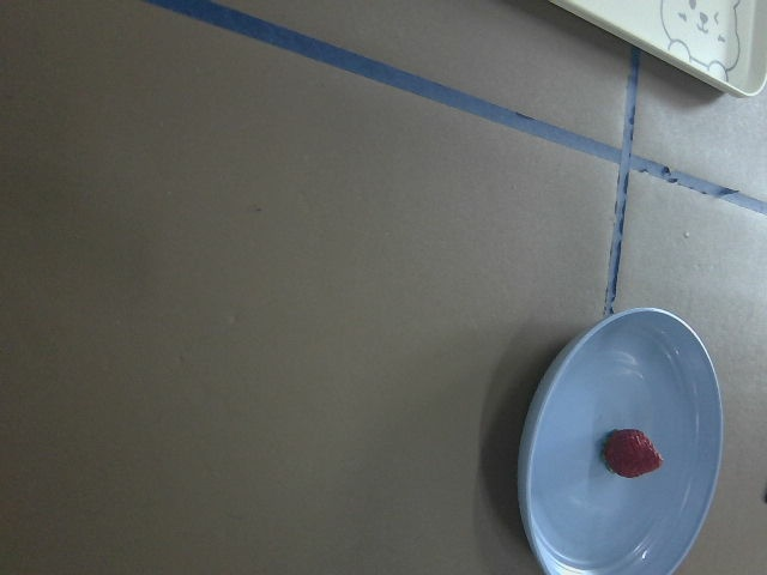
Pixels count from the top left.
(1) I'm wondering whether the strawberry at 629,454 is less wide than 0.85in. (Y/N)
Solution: N
